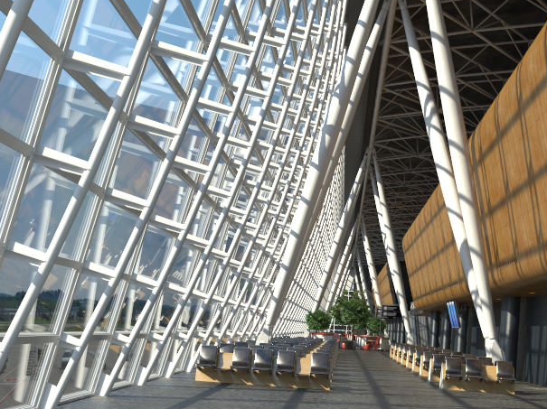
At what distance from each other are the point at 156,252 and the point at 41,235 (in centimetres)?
586

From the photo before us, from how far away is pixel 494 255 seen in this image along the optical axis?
83.5 ft

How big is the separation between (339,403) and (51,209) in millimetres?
7825

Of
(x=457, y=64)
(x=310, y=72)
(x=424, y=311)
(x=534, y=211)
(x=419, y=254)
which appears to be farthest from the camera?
(x=424, y=311)

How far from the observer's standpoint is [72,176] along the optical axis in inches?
405

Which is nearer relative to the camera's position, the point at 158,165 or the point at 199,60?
the point at 199,60

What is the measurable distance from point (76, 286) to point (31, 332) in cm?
122

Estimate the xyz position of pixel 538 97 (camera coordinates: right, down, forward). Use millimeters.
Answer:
(5700, -2264, 18082)

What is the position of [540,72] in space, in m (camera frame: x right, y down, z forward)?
(5.58, -2.71, 17.68)

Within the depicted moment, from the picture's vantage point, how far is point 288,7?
21.7 metres

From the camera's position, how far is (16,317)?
868cm

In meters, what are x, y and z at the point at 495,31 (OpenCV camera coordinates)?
(11.55, -8.89, 44.12)

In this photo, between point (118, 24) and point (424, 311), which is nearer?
point (118, 24)

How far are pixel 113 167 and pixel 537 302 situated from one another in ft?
65.6

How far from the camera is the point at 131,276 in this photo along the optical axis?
14.2 meters

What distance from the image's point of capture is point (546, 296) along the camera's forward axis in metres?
26.5

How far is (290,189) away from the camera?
34.8m

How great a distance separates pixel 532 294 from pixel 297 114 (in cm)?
1106

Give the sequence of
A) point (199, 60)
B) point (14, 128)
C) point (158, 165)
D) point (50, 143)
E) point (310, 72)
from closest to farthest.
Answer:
1. point (14, 128)
2. point (50, 143)
3. point (199, 60)
4. point (158, 165)
5. point (310, 72)

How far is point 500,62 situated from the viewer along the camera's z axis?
49.3 meters

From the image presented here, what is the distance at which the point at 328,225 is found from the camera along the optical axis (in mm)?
54698

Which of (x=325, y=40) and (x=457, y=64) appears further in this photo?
(x=457, y=64)

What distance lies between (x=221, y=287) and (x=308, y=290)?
108ft
